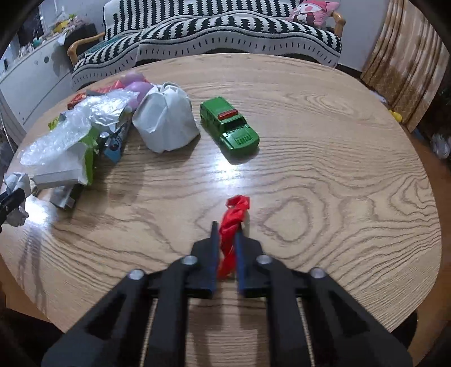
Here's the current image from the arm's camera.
The green toy car is the target; the vertical direction the red wrapper scrap needs to travel in the image is up.
In terms of distance from the viewer, the green toy car is, compared with the red wrapper scrap, farther.
